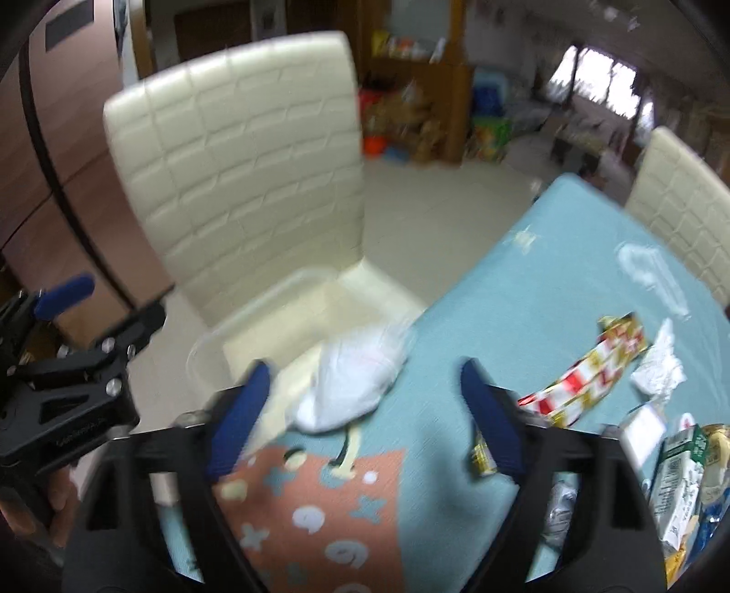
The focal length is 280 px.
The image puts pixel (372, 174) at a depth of 1901 mm.
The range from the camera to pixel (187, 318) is 1119 mm.
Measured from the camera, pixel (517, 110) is 2475 mm away.
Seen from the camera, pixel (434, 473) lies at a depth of 132 mm.
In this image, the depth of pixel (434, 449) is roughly 141 mm.
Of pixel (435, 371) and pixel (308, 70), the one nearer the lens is pixel (435, 371).
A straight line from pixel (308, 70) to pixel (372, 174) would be 1667 mm long.
